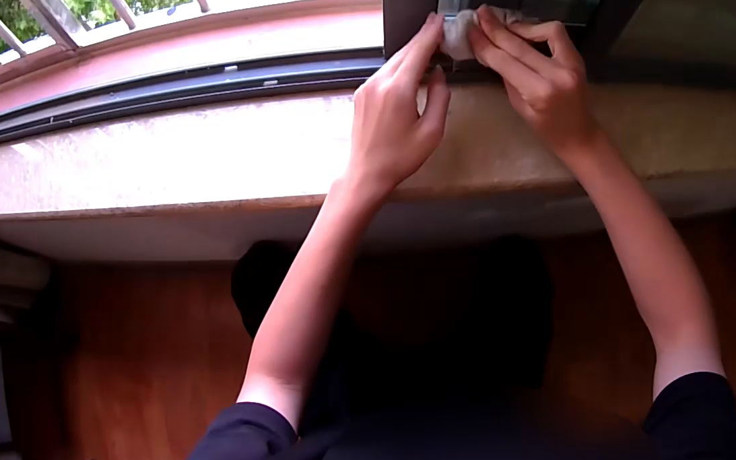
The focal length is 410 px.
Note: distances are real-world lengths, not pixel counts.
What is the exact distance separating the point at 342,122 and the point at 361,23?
6.10 inches

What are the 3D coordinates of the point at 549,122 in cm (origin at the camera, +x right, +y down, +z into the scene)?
(16.8, -9.8, 34.7)

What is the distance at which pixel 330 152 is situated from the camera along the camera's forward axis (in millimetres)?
433

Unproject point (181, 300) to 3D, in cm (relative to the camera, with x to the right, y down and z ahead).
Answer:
(-50.4, 19.8, 102.4)

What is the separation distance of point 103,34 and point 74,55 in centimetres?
8.5

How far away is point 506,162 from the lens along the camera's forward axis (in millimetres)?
421

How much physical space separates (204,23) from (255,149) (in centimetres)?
25.5

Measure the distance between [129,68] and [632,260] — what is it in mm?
703

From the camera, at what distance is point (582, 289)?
0.903 m

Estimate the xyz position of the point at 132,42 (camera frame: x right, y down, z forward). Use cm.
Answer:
(-38.5, -27.5, 52.5)

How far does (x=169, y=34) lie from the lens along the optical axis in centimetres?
52.2

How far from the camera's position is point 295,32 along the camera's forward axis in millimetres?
497

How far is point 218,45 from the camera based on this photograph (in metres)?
0.506

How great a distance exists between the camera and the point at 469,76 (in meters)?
0.443

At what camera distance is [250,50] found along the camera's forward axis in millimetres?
498

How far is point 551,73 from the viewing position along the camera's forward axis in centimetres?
32.4
